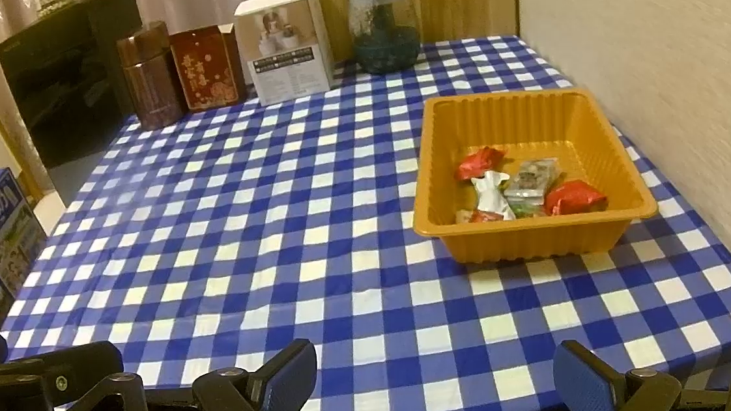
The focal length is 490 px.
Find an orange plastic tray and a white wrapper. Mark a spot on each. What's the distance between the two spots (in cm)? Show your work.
Orange plastic tray: at (565, 126), depth ≈ 60.9 cm
White wrapper: at (488, 196), depth ≈ 49.6 cm
Offset in the image plane ≈ 15.3 cm
Depth offset = 60.9 - 49.6 = 11.3 cm
Distance = √(offset in the image plane² + depth offset²) = √(15.3² + 11.3²) = 19.0 cm
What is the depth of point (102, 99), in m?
0.95
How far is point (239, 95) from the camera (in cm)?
85.5
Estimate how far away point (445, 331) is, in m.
0.41
